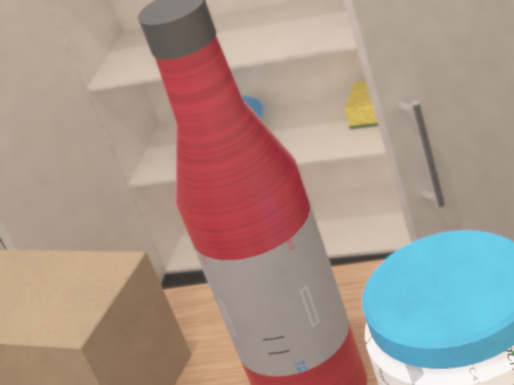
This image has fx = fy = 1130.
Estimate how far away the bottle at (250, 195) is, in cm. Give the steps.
True size ~ 5.8 cm
Endpoints: (182, 219), (301, 178)
Size in pixels = sqrt((301 - 182)**2 + (219 - 178)**2) = 126 px
Depth = focal length * true size / size in pixels = 1130 * 5.8 / 126 = 52.0 cm
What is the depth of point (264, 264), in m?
0.520
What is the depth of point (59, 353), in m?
0.569
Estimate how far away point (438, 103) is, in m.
1.457
